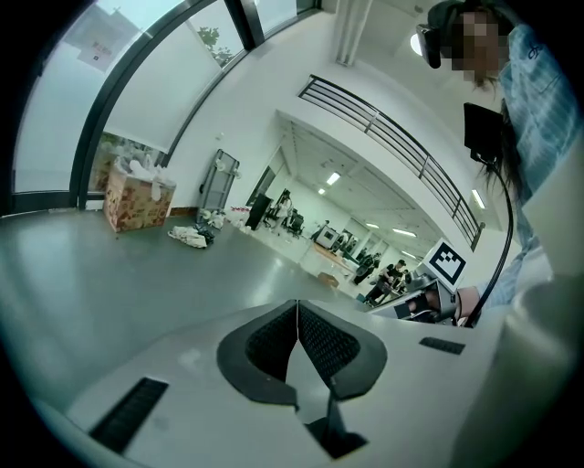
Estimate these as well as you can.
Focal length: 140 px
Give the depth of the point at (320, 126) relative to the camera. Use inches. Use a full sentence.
The point at (320, 126) lies at roughly 83.8 in from the camera.
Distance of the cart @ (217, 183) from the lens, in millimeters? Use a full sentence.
Along the camera's viewing axis, the cart @ (217, 183) is 1906 mm out.
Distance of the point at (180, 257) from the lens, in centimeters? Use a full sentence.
The range from the camera to the point at (180, 257) is 105.8 cm.
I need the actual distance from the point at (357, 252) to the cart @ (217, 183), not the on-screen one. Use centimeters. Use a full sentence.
In the real scene, the point at (357, 252) and the cart @ (217, 183) are separated by 608.5 cm, point to point.
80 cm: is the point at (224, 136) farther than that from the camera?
yep
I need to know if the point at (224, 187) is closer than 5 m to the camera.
yep
